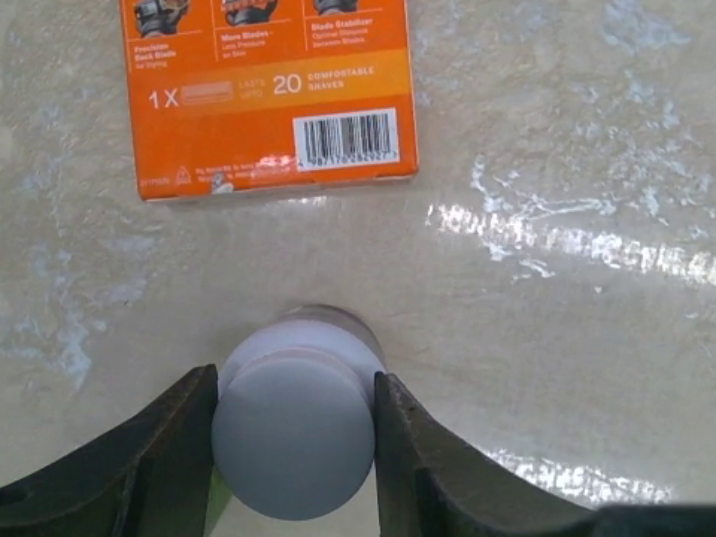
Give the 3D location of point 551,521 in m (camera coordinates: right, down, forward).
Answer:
(0.020, 0.027, 0.061)

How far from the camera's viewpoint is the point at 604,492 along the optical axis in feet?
0.74

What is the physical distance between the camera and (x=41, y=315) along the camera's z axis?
231 mm

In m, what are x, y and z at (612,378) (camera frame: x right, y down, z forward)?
(0.096, 0.042, 0.224)

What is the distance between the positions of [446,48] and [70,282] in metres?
0.17

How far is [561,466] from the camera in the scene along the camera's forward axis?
0.740ft

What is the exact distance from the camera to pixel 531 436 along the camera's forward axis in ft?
0.74

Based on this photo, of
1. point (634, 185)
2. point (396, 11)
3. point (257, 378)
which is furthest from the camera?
point (634, 185)

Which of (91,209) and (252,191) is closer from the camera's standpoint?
(252,191)

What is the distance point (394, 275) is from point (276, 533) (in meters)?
0.12

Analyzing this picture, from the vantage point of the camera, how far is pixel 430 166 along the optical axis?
22.3cm

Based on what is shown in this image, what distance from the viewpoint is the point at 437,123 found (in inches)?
8.77

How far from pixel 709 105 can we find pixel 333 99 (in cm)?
13.8

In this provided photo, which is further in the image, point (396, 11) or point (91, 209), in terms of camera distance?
point (91, 209)

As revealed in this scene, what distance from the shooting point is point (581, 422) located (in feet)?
0.74

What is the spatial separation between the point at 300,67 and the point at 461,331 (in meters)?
0.11

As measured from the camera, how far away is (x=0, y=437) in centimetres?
23.3
